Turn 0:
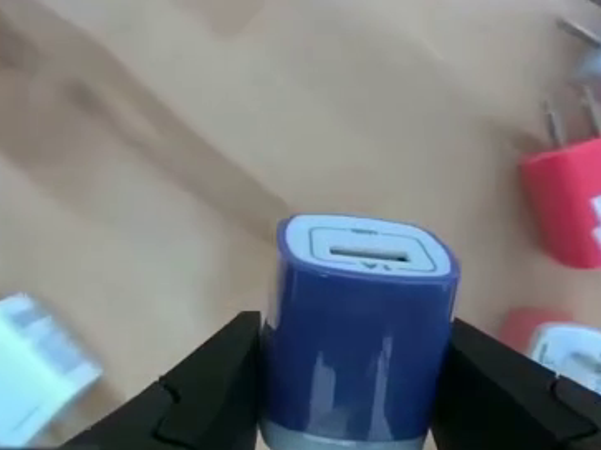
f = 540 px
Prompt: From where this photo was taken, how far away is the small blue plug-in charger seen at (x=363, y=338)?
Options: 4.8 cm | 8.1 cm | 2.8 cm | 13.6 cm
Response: 8.1 cm

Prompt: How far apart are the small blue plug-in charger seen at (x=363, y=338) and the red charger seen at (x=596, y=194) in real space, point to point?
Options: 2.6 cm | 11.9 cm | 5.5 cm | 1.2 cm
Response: 11.9 cm

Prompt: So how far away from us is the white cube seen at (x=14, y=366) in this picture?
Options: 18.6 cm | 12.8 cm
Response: 18.6 cm

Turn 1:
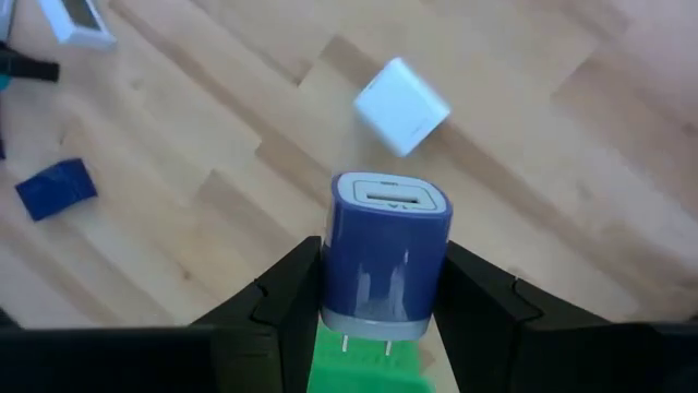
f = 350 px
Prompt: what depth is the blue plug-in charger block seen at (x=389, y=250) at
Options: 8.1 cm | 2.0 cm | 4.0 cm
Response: 8.1 cm

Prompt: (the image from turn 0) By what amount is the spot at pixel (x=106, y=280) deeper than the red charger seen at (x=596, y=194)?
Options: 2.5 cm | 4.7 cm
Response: 4.7 cm

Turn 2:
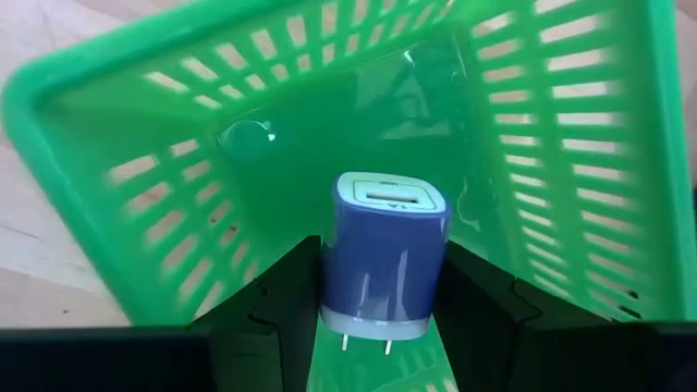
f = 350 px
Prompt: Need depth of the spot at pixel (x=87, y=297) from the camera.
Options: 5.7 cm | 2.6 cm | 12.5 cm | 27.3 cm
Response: 12.5 cm

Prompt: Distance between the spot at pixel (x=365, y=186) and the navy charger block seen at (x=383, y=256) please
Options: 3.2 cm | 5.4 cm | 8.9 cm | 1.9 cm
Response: 1.9 cm

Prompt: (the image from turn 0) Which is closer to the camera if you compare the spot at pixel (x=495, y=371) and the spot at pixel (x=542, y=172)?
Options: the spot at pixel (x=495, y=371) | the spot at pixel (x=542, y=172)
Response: the spot at pixel (x=495, y=371)

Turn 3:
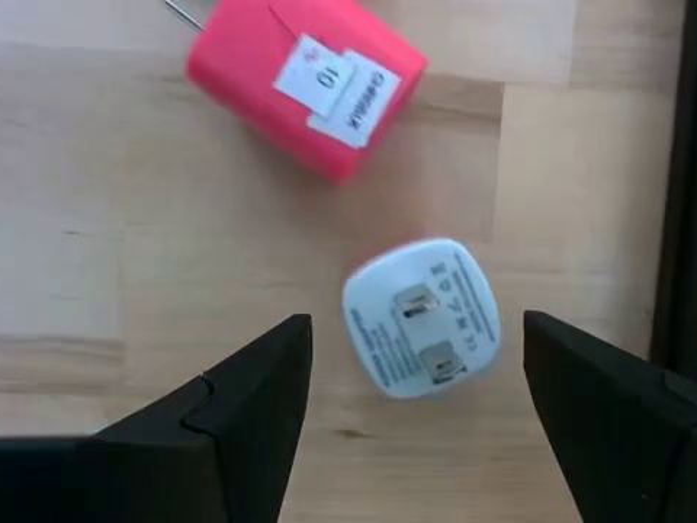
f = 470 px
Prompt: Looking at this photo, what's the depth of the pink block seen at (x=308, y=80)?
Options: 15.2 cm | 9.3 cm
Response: 9.3 cm

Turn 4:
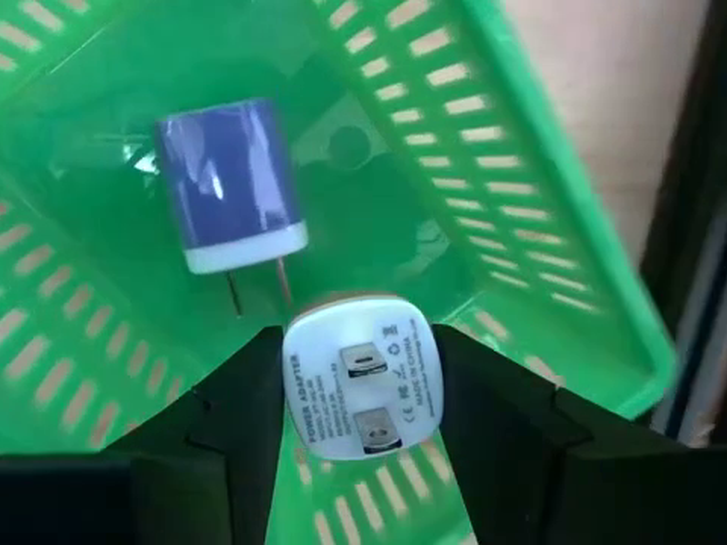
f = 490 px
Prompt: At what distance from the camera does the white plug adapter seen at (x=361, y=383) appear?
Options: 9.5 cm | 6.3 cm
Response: 9.5 cm

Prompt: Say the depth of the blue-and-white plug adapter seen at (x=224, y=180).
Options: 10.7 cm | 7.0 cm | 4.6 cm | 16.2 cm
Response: 10.7 cm

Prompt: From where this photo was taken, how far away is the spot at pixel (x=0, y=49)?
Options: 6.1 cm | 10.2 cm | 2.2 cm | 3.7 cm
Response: 10.2 cm

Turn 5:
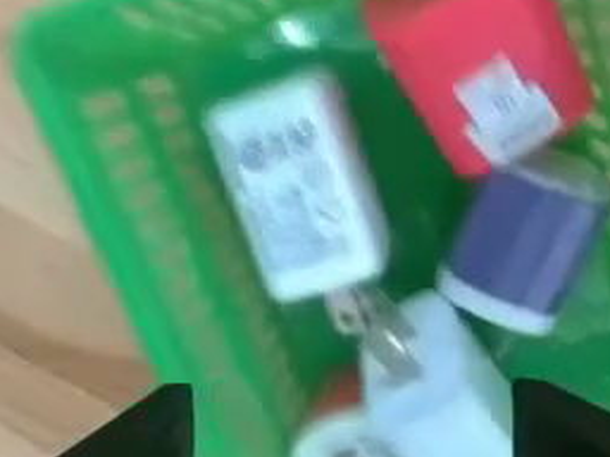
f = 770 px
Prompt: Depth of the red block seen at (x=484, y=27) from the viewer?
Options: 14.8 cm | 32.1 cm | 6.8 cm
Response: 14.8 cm

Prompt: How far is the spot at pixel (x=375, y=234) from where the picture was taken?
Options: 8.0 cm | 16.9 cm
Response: 16.9 cm

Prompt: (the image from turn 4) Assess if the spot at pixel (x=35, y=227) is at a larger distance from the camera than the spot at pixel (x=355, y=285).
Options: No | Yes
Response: No

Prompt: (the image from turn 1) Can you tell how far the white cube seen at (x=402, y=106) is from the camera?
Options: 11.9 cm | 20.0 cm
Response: 20.0 cm

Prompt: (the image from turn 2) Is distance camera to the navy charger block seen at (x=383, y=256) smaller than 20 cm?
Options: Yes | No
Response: Yes

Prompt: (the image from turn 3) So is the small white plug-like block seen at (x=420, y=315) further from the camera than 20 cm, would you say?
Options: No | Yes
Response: No

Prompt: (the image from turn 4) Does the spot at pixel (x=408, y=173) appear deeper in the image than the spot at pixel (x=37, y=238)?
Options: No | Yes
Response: Yes

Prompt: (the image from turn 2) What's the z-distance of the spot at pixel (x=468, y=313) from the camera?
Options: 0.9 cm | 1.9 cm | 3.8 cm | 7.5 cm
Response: 7.5 cm

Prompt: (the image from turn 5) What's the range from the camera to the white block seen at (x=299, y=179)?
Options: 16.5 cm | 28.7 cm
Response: 16.5 cm

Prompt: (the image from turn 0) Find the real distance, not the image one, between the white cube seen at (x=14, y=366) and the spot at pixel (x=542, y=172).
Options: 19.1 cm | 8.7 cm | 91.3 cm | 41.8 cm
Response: 19.1 cm

